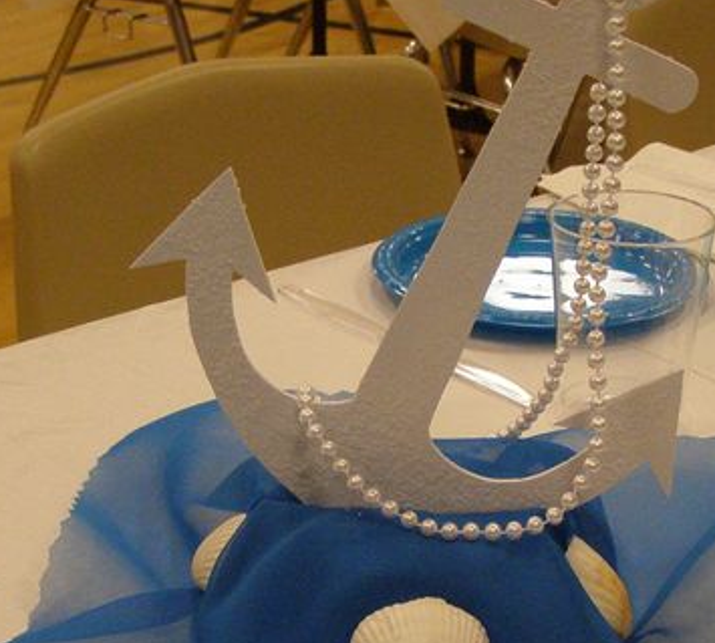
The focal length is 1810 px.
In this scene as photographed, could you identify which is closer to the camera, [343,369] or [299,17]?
[343,369]

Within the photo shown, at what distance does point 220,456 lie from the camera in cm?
104

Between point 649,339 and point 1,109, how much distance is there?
324 cm

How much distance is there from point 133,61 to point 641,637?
3.84m

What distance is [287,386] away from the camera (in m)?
1.19

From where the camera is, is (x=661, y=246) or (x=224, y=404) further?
(x=661, y=246)

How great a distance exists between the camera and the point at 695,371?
1206mm

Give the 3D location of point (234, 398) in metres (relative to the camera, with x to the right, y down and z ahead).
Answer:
(-0.06, 0.04, 0.90)

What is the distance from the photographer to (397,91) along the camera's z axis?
1.68 metres

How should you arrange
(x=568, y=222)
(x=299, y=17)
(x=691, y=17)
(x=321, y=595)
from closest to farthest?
1. (x=321, y=595)
2. (x=568, y=222)
3. (x=691, y=17)
4. (x=299, y=17)

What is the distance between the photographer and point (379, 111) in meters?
1.68

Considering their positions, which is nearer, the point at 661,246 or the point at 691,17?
the point at 661,246

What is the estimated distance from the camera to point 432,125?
170 centimetres

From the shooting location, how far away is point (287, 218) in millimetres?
1658

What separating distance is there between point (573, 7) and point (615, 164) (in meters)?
0.08

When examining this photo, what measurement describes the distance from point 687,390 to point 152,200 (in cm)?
57

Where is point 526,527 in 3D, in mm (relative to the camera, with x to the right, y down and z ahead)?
(81, 98, 859)

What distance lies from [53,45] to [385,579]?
402cm

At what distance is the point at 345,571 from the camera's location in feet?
2.78

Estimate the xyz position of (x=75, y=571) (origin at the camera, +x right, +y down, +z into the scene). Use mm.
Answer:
(-148, 131, 955)

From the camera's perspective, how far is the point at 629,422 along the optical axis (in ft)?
2.87

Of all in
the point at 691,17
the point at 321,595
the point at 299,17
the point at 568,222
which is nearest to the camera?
the point at 321,595

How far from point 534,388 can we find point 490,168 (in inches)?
12.7
